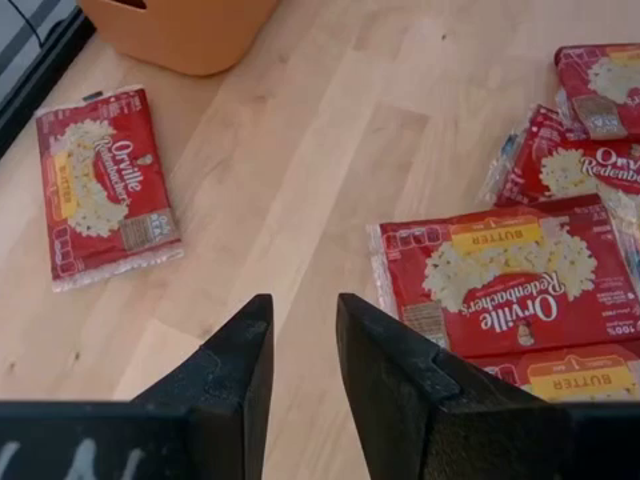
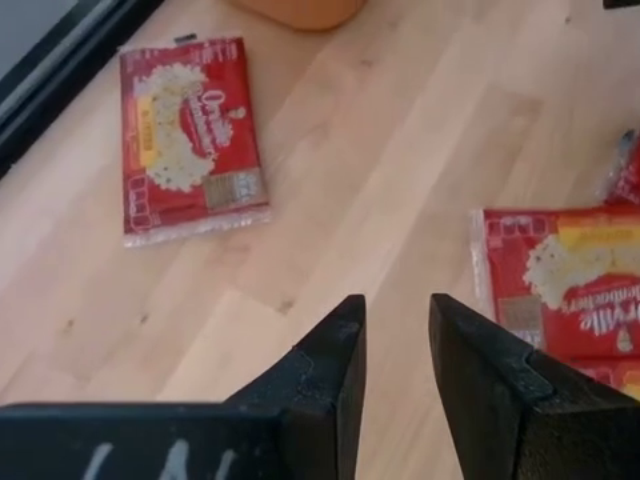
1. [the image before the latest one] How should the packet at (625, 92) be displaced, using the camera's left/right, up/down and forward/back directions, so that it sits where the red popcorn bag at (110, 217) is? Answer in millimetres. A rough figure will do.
415 mm left, then 101 mm down, then 0 mm back
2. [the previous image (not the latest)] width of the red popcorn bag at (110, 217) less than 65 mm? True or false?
False
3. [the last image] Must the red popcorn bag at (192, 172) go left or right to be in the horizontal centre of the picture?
Right
